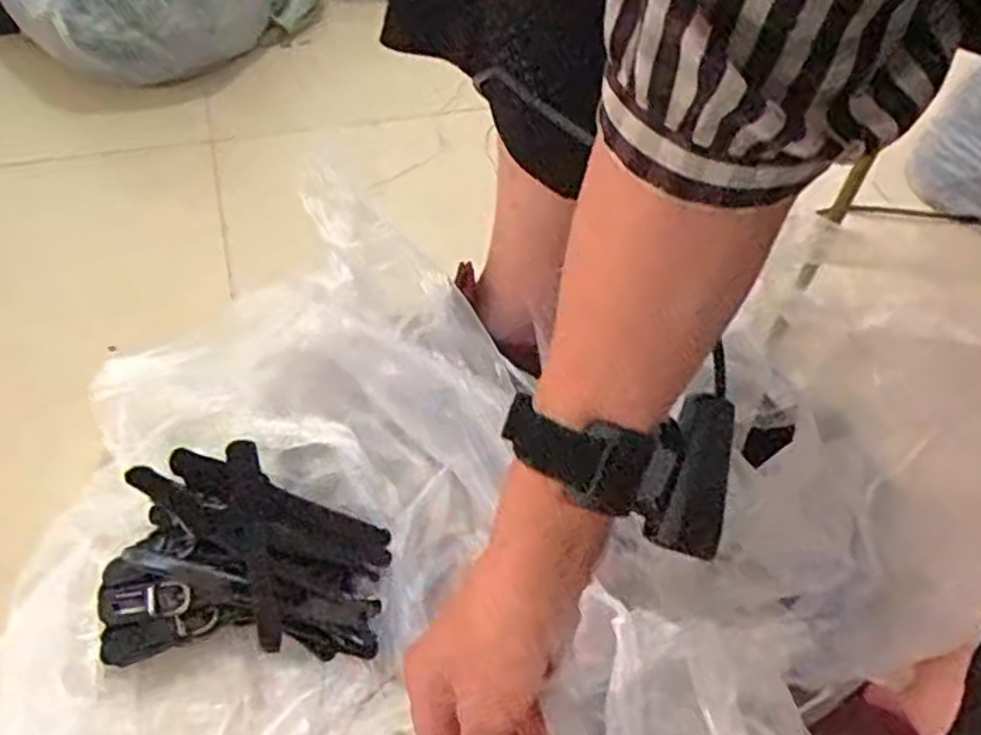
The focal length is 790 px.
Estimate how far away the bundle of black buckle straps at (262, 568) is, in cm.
43.3
